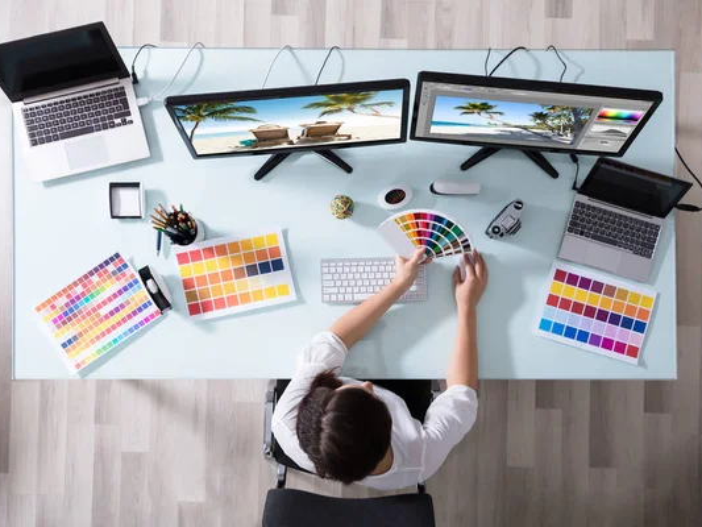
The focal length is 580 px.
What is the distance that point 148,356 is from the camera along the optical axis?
66.3 inches

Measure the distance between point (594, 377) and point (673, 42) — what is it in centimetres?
164

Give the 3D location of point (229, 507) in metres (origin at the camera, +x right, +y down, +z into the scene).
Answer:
(-0.50, 1.01, 2.39)

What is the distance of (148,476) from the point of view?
94.0 inches

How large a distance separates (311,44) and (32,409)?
1.93 meters

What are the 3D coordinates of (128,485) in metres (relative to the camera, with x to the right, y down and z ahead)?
(-0.93, 0.92, 2.39)

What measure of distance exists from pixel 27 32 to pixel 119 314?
154 cm

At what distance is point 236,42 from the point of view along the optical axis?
2.46 m

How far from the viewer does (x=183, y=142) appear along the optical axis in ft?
5.62

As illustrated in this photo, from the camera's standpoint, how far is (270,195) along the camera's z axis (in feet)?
5.65

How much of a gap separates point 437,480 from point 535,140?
147cm

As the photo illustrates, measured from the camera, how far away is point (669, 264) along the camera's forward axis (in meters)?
1.71

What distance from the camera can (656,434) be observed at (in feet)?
7.90

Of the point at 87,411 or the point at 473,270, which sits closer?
the point at 473,270

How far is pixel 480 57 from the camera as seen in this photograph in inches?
68.7

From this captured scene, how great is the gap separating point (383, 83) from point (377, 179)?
1.45 ft

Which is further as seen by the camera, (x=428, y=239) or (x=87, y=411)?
(x=87, y=411)

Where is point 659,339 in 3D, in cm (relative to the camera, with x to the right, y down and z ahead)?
(88, 22, 169)

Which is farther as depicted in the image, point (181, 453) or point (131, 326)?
point (181, 453)

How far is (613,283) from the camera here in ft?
5.56

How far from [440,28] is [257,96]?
1442 millimetres
